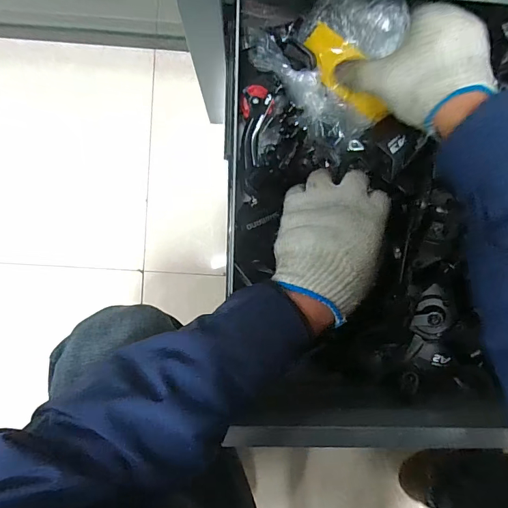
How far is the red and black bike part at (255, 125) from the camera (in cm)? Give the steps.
Edges: (257, 84), (257, 167)
Actual size ≈ 9.4 cm
Size in the image = 167 − 84 = 83 px
Focal length ≈ 390 px
Depth = focal length × actual size ÷ size in the image = 390 × 9.4 ÷ 83 = 44.2 cm
